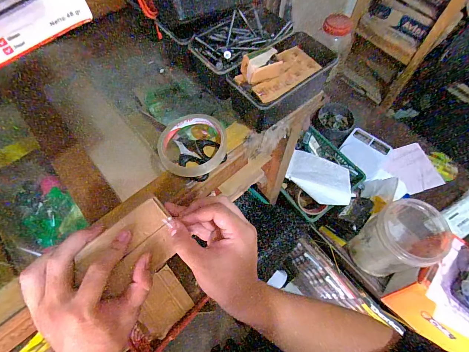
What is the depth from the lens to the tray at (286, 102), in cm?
36.4
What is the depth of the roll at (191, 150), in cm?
35.7
